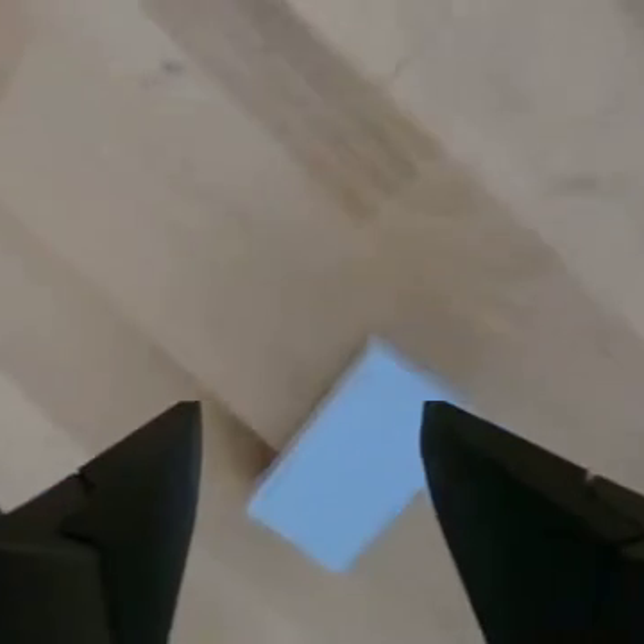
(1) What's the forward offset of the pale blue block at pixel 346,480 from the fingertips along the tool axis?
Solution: 3.6 centimeters.
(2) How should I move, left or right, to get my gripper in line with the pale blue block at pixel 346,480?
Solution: Right.
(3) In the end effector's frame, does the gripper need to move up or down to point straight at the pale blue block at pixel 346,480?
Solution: Down.
